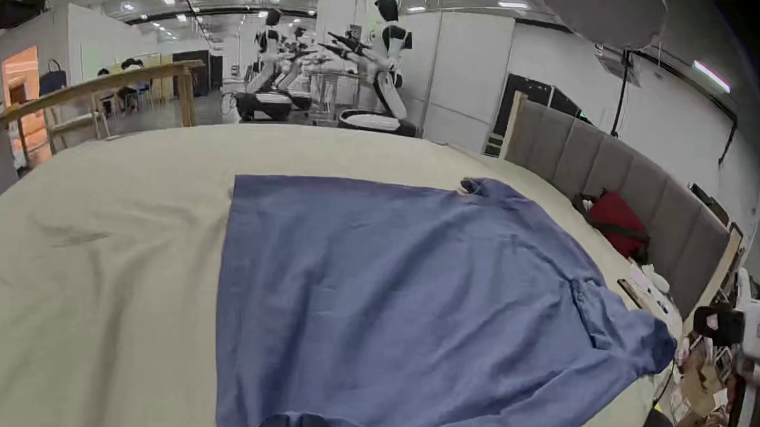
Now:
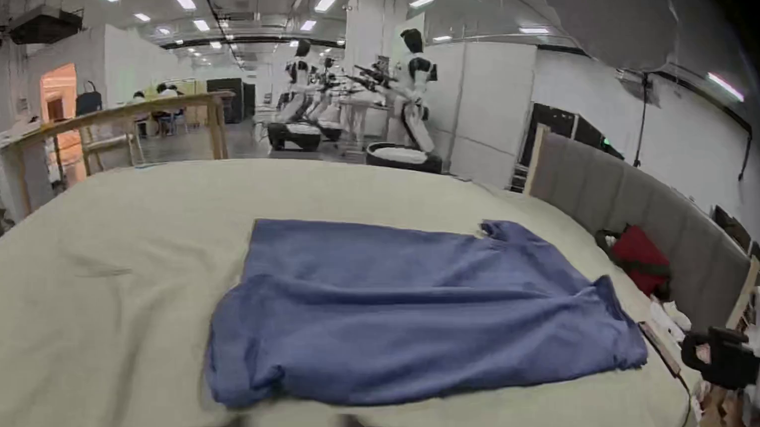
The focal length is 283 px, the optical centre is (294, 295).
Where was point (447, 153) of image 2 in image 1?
[420, 121]
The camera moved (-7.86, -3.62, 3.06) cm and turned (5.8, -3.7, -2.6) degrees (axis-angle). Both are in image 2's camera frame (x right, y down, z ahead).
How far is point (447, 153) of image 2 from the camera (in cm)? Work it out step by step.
In image 1: (420, 121)
Lens distortion: too large to triangulate
Depth by eye ~ 286.6 cm
